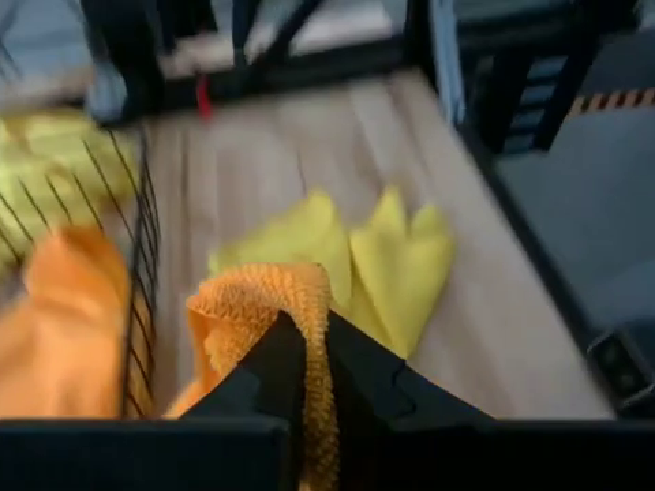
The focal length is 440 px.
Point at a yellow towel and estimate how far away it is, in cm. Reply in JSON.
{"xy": [388, 261], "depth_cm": 37.5}
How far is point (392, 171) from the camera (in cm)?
47.4
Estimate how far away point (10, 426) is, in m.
0.035
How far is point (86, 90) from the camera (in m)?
0.634
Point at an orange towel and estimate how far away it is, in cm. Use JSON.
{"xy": [36, 370], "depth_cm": 35.5}
